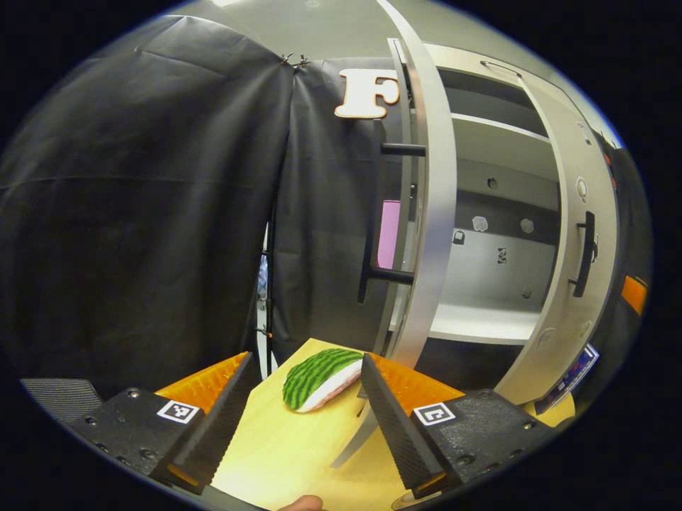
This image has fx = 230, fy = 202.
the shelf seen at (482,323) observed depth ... 380 millimeters
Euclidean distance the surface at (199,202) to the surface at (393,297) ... 459 millimeters
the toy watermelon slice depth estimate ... 442 millimeters
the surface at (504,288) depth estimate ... 515 millimeters
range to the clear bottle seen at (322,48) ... not in this picture
